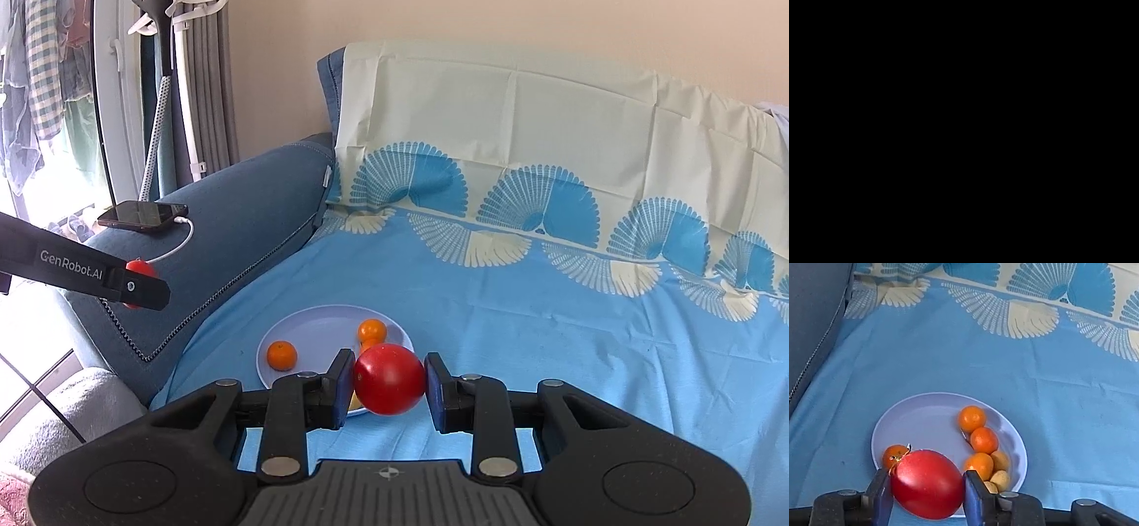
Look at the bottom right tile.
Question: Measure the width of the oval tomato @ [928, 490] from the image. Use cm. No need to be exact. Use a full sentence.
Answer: Edge to edge, the oval tomato @ [928, 490] spans 3 centimeters.

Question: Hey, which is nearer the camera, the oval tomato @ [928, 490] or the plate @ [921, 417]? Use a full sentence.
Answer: Comparing how far the oval tomato @ [928, 490] and the plate @ [921, 417] are from the camera, the nearer is the oval tomato.

